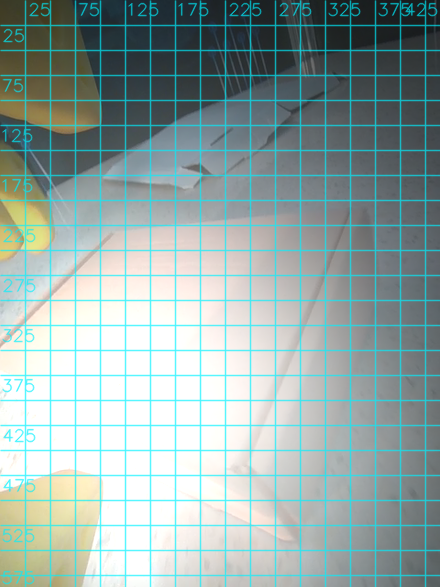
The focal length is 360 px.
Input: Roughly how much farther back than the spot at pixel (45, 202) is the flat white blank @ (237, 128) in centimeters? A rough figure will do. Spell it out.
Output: nineteen centimetres
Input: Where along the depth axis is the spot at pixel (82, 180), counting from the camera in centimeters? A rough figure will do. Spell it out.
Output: sixty-five centimetres
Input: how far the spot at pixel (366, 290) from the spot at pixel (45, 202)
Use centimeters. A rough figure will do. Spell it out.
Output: nineteen centimetres
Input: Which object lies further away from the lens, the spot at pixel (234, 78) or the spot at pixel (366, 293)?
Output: the spot at pixel (234, 78)
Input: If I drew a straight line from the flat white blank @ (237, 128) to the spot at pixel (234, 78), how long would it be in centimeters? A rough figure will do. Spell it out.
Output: forty-nine centimetres
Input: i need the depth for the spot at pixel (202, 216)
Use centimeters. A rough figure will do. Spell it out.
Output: thirty-one centimetres
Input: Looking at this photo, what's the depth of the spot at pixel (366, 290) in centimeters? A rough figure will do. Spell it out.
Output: fourteen centimetres
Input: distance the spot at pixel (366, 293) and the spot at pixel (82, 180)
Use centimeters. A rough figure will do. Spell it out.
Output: sixty-three centimetres
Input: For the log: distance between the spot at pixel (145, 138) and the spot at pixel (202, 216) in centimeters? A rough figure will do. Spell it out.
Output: fifty-six centimetres
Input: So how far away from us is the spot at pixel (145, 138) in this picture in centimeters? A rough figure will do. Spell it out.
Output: seventy-eight centimetres
